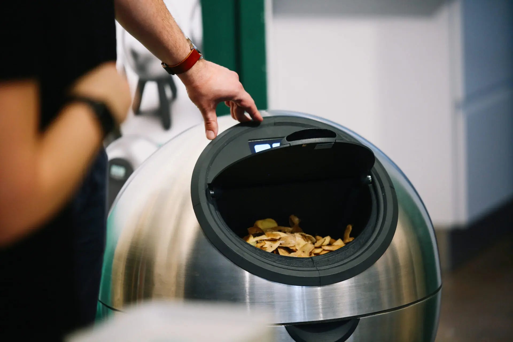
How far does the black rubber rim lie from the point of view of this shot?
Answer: 1.15 m
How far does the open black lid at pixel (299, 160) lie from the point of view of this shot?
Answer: 1.26 m
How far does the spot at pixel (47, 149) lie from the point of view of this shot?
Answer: 0.82 m
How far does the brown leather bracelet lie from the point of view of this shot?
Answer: 1.28 m
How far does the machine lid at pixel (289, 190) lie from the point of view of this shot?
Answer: 1.31 m
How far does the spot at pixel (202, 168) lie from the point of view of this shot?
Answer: 1.22 m
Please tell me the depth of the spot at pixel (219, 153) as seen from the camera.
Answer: 1.24 m
